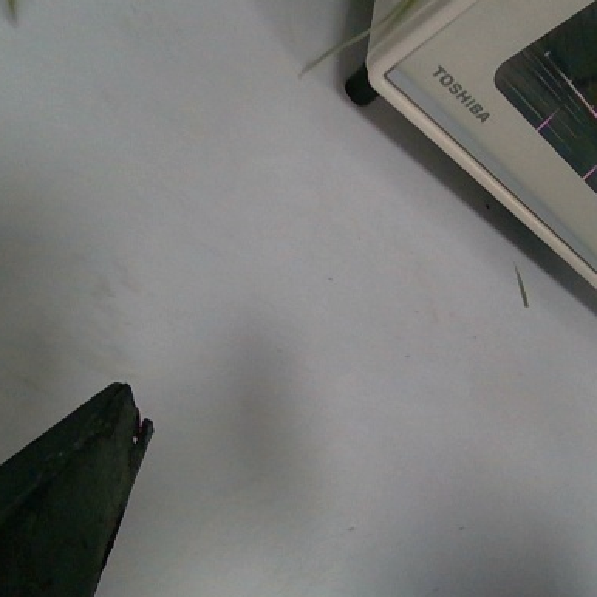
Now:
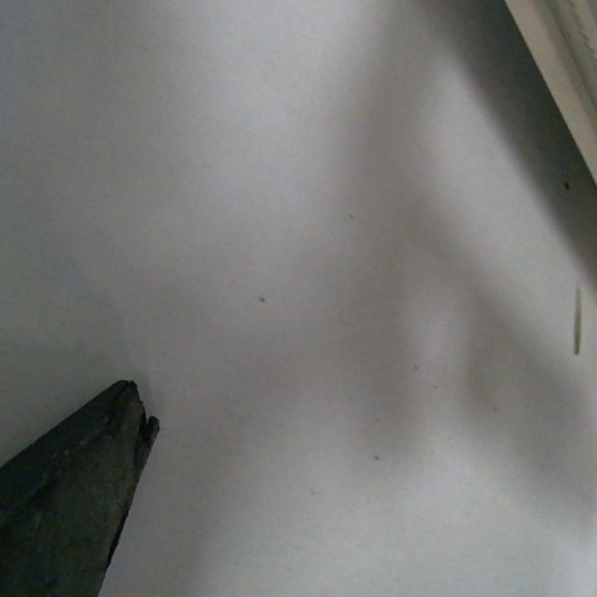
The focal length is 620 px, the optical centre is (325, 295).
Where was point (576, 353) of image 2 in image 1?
[526, 306]
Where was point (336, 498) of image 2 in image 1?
[387, 373]
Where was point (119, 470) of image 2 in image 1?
on the gripper
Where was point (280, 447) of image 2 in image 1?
[351, 346]
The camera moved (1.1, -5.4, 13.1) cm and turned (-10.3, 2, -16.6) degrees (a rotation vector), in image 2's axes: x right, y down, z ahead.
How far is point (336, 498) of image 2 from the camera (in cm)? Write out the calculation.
Match in image 1: (387, 373)
Lens distortion: small
Corrected for the turn = (387, 373) rotated by (10.3, -2, 16.6) degrees = (356, 274)
Disparity in y = 274 - 498 = -224 px
Pixels from centre = 274 - 295 = -21 px
Depth = (focal length × move down - pixels from centre × move ahead) / disparity = (620 × (-5.4) - (-21) × 13.1) / (-224) = (-3348 - (-275.1)) / (-224) = -3072.9 / (-224) = 13.7 cm
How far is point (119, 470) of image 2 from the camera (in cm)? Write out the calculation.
Match in image 1: it moves with the camera, so can't triangulate
Estimated depth ≈ 9.1 cm
